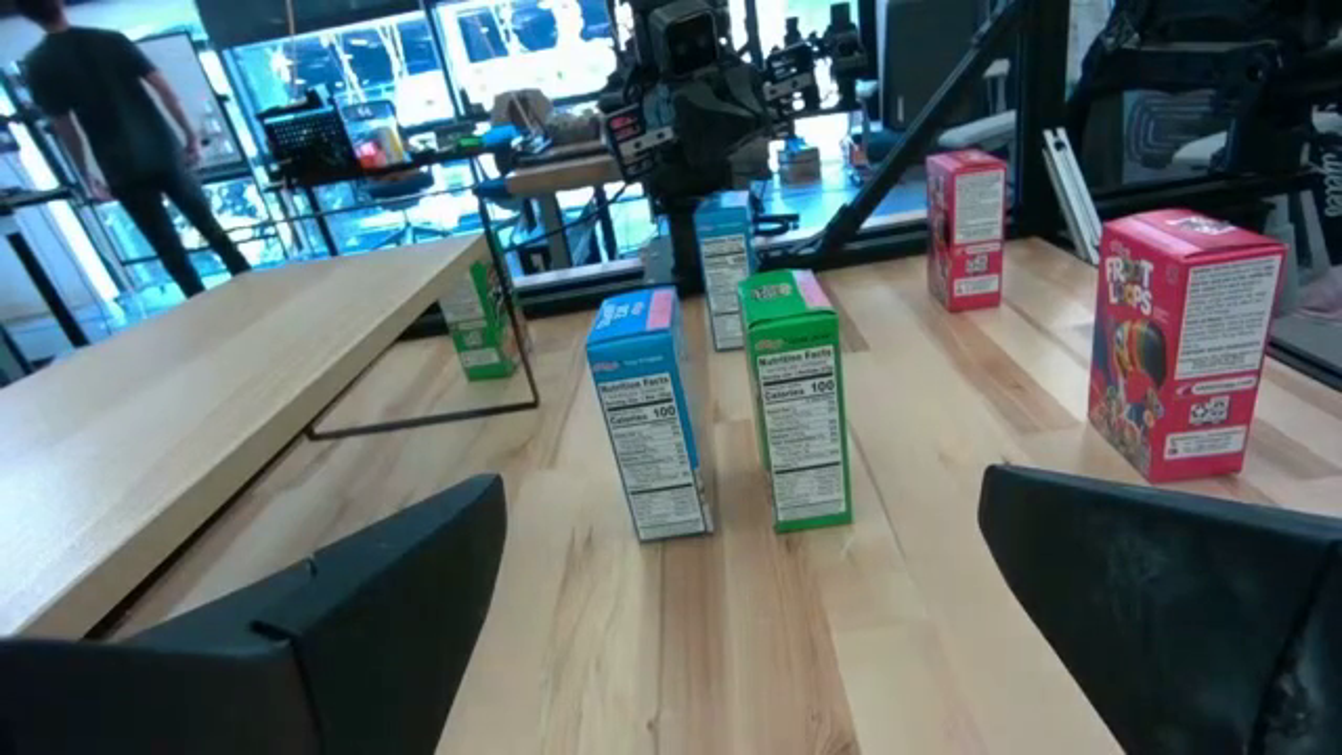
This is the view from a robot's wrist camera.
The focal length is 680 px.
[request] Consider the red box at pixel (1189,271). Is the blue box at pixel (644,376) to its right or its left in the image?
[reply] left
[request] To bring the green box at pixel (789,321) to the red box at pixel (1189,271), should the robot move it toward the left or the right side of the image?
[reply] right
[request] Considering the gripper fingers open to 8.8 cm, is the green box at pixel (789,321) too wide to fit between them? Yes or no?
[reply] no
